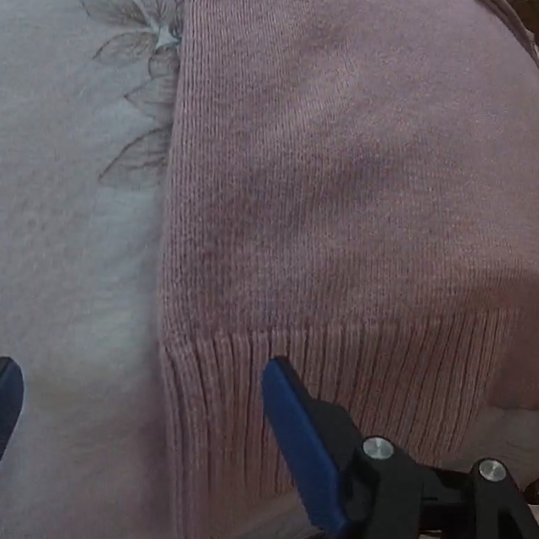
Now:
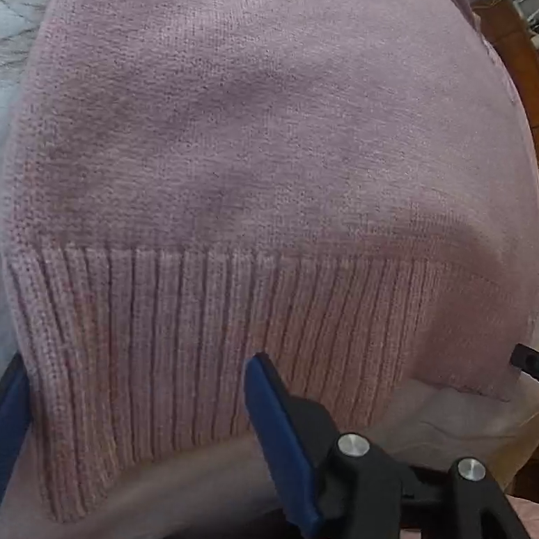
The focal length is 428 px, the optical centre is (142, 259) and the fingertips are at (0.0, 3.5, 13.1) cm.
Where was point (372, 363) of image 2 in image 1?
[454, 401]
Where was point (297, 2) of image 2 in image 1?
[383, 76]
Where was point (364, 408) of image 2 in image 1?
[446, 438]
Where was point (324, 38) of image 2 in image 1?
[409, 112]
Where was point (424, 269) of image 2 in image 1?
[497, 317]
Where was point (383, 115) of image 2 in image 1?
[461, 181]
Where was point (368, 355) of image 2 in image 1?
[450, 394]
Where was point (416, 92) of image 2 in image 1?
[488, 151]
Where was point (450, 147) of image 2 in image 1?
[518, 200]
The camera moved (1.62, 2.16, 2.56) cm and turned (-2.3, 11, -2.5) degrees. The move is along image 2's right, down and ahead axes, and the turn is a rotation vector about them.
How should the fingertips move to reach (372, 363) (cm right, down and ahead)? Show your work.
In image 1: (454, 401)
Lens distortion: too large to triangulate
Estimated depth ≈ 13.7 cm
Right of the camera ≈ 8.4 cm
Down from the camera ≈ 3.8 cm
Offset = (right, down, depth) - fingertips = (8.4, 3.8, 13.7) - (0.0, 3.5, 13.1) = (8.4, 0.3, 0.6) cm
Between the fingers? no
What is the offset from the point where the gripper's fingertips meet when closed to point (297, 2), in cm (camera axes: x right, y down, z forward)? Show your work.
In image 1: (383, 76)
Lens distortion: too large to triangulate
Estimated depth ≈ 14.1 cm
Right of the camera ≈ 6.2 cm
Down from the camera ≈ -10.3 cm
Offset = (right, down, depth) - fingertips = (6.2, -10.3, 14.1) - (0.0, 3.5, 13.1) = (6.2, -13.8, 1.0) cm
Between the fingers? no
